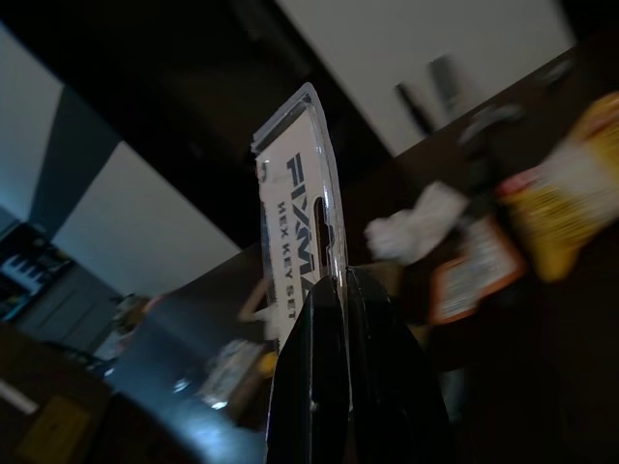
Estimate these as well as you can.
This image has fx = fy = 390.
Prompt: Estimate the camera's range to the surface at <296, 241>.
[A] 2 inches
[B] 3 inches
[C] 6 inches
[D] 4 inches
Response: [C]

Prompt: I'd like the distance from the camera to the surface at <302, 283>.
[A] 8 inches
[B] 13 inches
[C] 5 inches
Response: [C]

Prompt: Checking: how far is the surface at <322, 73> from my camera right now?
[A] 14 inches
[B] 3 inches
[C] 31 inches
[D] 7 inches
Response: [C]

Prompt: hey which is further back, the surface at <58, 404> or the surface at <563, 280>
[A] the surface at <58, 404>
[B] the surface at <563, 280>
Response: [A]

